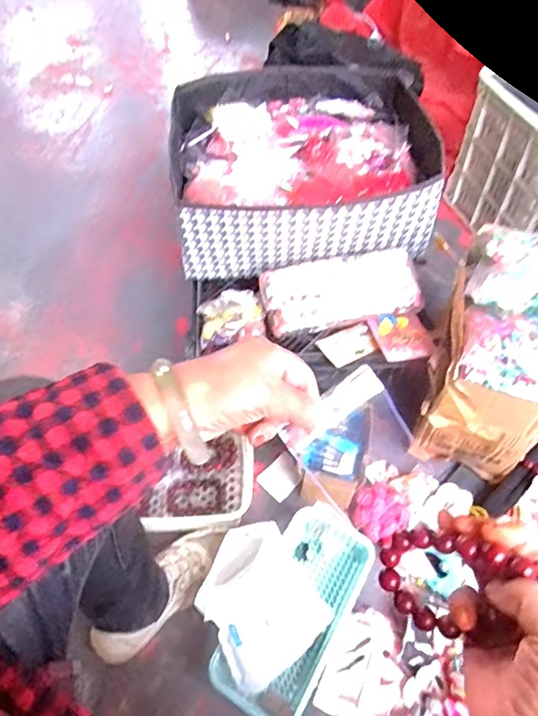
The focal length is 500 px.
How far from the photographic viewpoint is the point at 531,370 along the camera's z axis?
65.5 cm

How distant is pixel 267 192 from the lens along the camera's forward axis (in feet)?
2.42

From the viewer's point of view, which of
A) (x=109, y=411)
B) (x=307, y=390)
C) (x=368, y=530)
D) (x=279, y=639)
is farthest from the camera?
(x=368, y=530)

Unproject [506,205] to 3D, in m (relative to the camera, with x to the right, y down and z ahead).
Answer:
(0.495, -0.319, 1.054)

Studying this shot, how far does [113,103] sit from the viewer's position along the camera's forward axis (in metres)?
1.51

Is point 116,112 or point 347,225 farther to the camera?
point 116,112

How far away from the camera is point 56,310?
1.08m

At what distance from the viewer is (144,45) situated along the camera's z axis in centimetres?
171.4

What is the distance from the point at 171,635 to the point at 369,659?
0.28m

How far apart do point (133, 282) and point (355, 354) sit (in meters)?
0.60

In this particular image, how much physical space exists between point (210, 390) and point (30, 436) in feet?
0.35

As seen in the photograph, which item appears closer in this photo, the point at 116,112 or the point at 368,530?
the point at 368,530

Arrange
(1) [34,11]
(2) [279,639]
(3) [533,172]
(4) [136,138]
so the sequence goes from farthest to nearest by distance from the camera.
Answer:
1. (1) [34,11]
2. (4) [136,138]
3. (3) [533,172]
4. (2) [279,639]

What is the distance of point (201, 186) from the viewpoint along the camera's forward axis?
29.25 inches

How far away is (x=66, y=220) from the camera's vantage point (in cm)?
122.8

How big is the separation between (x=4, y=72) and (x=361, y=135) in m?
1.43

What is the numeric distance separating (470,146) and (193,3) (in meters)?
1.46

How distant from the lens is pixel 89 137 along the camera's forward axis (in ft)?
4.65

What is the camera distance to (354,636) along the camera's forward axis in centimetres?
69.3

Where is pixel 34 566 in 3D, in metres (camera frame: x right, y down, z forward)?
(-0.137, 0.122, 0.295)

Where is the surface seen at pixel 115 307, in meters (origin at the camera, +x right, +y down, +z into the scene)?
(-0.346, -0.115, 1.136)

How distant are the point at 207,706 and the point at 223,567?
18.1 cm

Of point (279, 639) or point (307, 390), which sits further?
point (279, 639)
